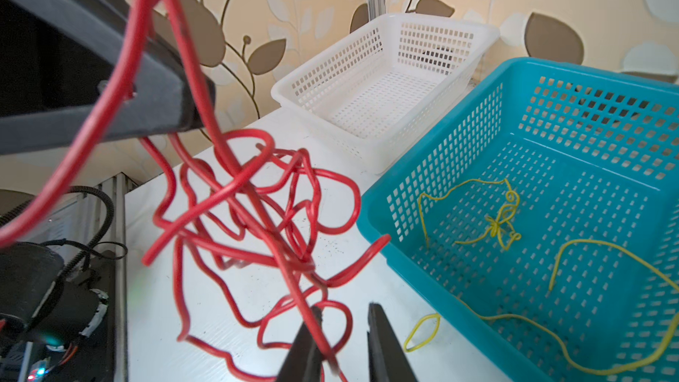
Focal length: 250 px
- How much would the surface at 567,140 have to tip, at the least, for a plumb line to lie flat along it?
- 15°
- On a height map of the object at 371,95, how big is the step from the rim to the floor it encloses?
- 101 millimetres
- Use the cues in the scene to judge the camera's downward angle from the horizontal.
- 51°
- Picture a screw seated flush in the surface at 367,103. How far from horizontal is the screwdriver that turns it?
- 90°
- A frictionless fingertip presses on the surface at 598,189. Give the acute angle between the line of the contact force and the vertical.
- 2°
